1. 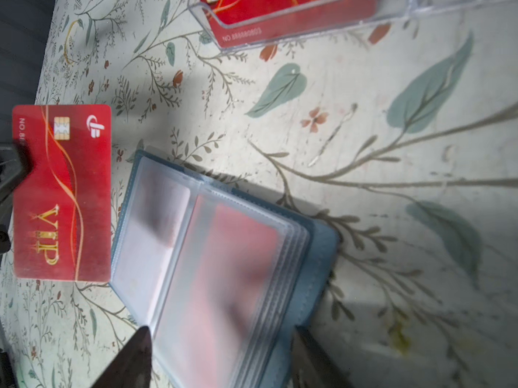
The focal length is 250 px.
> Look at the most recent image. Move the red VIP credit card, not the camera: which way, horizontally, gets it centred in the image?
right
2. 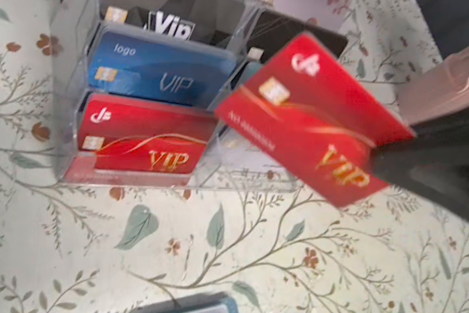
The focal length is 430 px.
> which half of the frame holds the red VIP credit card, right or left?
right
